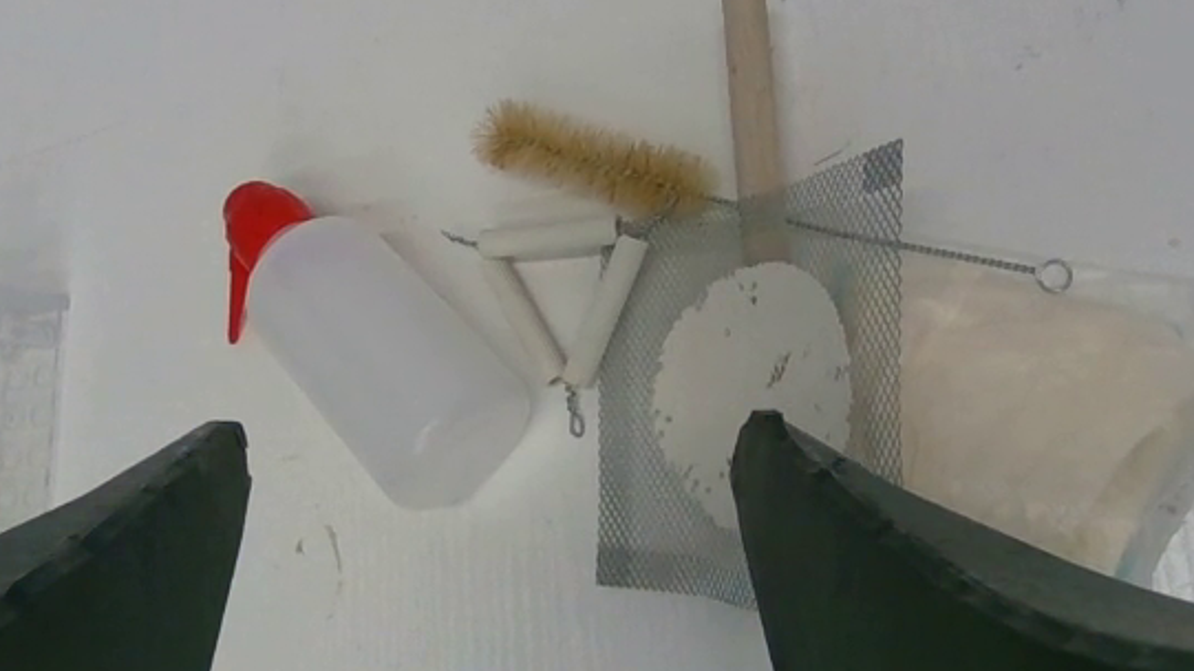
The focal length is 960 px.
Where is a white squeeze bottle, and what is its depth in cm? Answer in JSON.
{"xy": [409, 385], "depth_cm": 31.2}
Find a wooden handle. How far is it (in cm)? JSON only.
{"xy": [747, 3], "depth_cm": 31.3}
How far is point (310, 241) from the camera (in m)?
0.343
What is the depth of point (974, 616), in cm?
7.5
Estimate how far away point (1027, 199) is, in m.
0.290
